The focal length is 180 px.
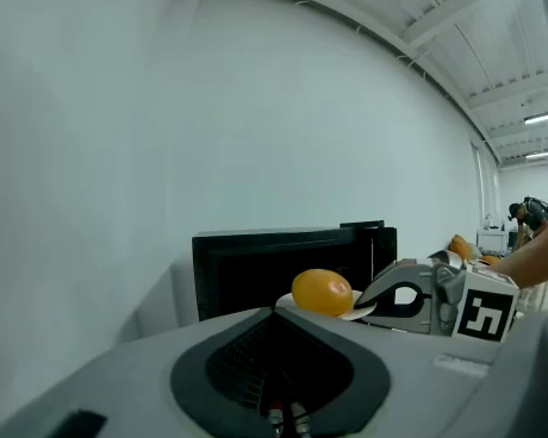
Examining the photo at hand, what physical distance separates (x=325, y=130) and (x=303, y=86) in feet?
0.875

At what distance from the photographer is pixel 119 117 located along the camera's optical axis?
49.9cm

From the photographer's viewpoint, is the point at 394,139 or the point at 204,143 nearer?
the point at 204,143

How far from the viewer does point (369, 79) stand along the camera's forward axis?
1013 millimetres

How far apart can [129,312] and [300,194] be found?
816 mm

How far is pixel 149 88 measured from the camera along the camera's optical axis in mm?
547

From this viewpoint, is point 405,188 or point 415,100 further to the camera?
point 415,100

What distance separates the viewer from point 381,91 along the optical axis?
1046mm

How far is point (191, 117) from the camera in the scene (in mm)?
615

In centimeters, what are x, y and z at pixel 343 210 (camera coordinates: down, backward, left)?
(-4.4, -84.6, -33.8)

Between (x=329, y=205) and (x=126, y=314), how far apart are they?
937 mm

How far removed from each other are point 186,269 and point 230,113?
64.0 cm

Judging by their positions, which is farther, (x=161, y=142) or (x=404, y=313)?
(x=161, y=142)

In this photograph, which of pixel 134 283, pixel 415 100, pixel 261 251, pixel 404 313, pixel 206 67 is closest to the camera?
pixel 404 313

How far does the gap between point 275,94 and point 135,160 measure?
0.667 m

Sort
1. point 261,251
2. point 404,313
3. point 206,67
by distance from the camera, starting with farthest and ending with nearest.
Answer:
1. point 206,67
2. point 261,251
3. point 404,313

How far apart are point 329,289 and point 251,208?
0.522 metres

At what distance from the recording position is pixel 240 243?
279 mm

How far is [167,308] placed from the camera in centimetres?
54.8

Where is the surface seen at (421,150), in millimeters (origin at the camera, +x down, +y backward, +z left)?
(-543, -1165, -1165)

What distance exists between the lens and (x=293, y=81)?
0.791m

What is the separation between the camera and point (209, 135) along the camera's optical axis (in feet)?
2.095

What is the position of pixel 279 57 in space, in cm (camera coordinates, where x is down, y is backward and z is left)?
(-85.9, -77.3, -3.9)
